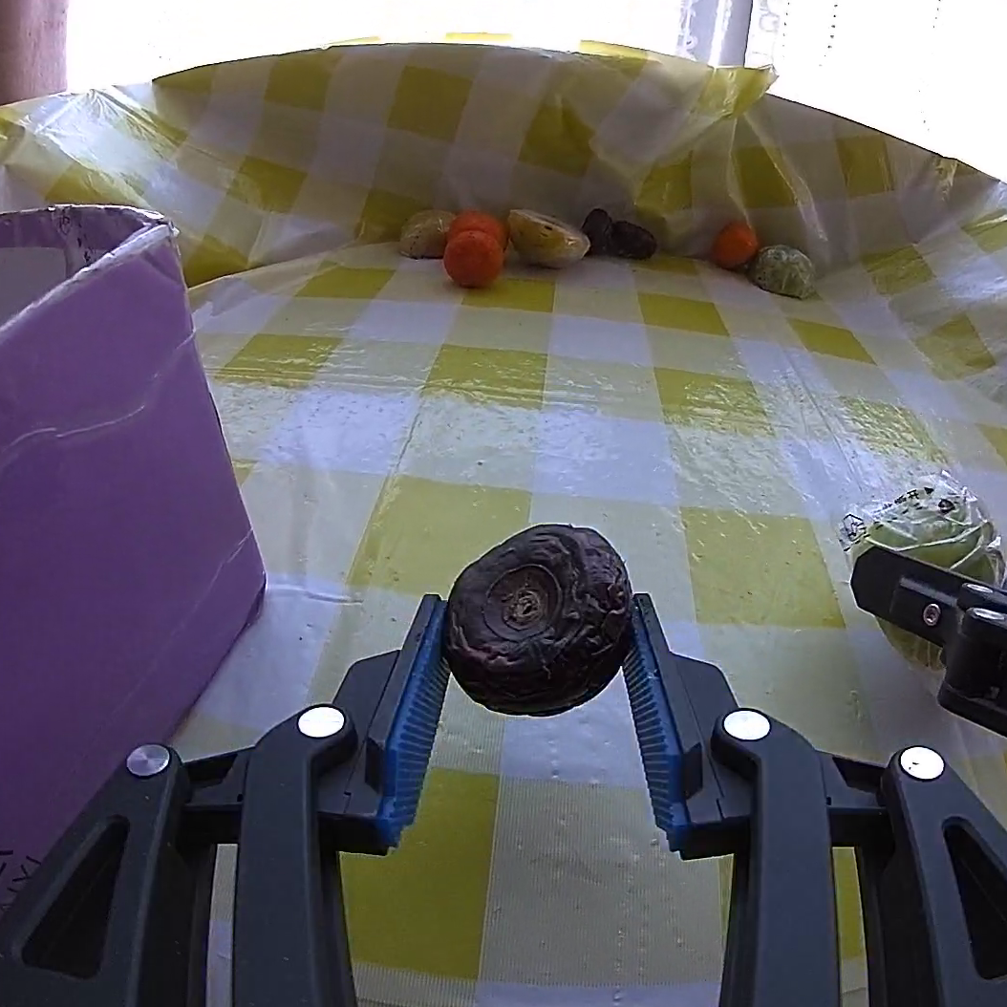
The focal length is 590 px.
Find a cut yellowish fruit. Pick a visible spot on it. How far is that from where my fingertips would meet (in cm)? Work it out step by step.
Where the fingertips would meet: pixel (540, 623), depth ≈ 13.1 cm
Cut yellowish fruit: pixel (548, 239), depth ≈ 39.4 cm
Ahead = object depth - fingertip depth = 39.4 - 13.1 = 26.3 cm
Right of the fingertips ≈ 0.5 cm
Down from the fingertips ≈ -19.7 cm
Straight-line distance = √(ahead² + right² + down²) = √(26.3² + 0.5² + (-19.7)²) = 32.9 cm
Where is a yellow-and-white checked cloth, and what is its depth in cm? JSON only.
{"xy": [730, 371], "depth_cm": 32.3}
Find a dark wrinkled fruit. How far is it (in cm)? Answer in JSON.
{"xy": [536, 619], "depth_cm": 11.1}
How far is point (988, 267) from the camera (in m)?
0.38
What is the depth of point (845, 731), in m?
0.15
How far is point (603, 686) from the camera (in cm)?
10.9
